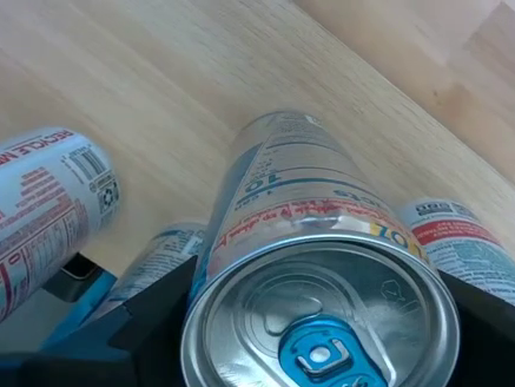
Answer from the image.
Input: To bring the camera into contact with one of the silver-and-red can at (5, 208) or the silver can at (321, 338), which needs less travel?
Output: the silver can
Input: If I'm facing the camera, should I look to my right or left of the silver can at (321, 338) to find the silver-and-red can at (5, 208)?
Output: right
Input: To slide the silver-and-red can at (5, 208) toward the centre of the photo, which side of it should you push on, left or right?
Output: left
